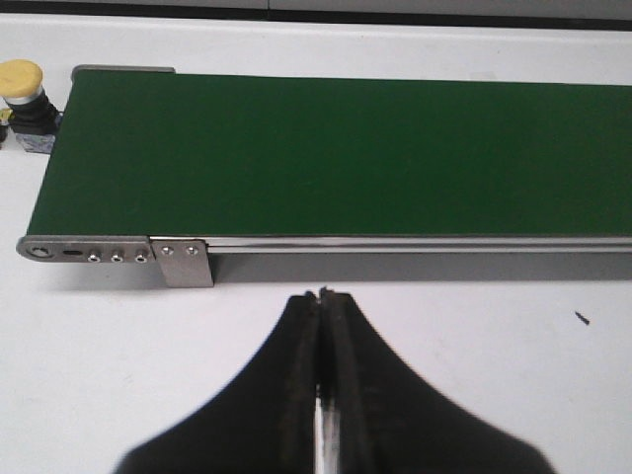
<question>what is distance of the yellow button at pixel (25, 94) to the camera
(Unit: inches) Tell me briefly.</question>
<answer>Somewhere near 14.3 in.</answer>
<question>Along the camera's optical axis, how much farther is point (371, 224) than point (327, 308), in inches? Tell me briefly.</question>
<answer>Point (371, 224) is farther by 8.5 in.</answer>
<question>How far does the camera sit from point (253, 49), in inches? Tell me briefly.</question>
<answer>It's roughly 20.4 in from the lens.</answer>
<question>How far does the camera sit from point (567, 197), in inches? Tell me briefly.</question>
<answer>13.9 in, roughly.</answer>
